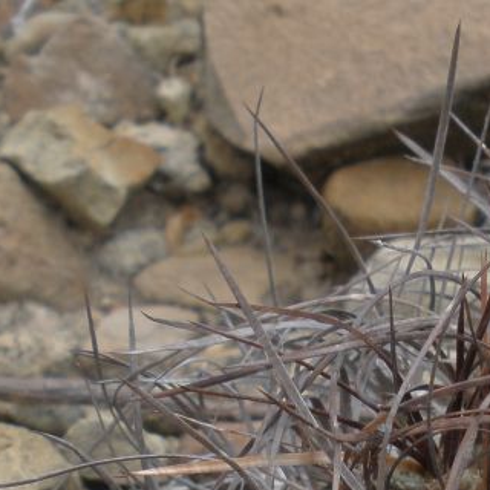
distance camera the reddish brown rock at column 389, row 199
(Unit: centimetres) 55.6cm.
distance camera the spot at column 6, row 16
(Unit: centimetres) 62.0cm.
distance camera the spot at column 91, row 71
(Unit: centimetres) 59.8cm.
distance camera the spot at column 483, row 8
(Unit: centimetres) 55.4cm.
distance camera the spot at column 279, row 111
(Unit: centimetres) 54.7cm.
